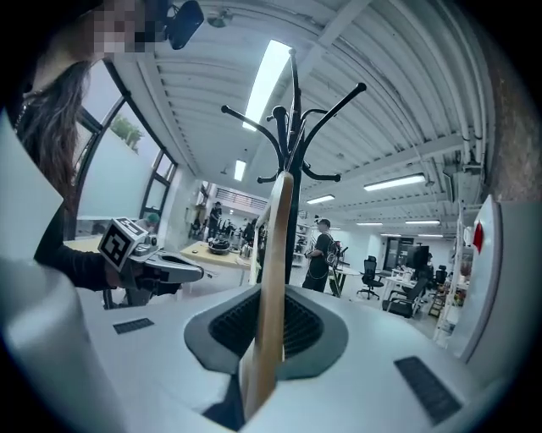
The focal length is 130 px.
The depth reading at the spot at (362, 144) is 1.66 m.
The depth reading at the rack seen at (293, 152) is 0.25 m.
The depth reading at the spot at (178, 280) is 0.19 m.
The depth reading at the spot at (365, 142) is 1.60 m.
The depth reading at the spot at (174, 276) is 0.19 m.
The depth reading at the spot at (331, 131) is 1.65 m.
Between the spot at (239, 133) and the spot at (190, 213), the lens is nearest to the spot at (239, 133).
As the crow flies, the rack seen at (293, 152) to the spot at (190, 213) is 4.38 m.
